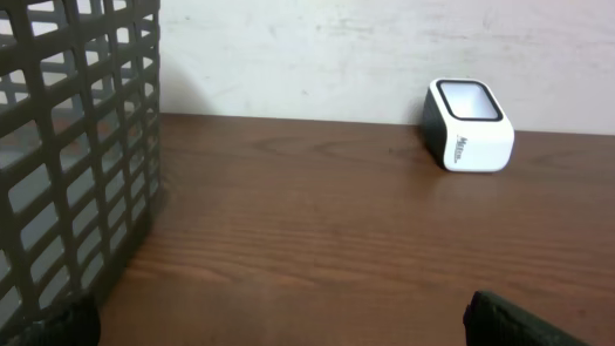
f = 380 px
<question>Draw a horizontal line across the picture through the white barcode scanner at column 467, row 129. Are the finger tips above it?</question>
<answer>no</answer>
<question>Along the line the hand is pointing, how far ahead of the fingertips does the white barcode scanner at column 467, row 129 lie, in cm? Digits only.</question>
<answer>37.2</answer>
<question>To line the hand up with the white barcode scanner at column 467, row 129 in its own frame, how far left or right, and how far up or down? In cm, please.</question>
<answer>right: 23.0, then down: 7.7</answer>
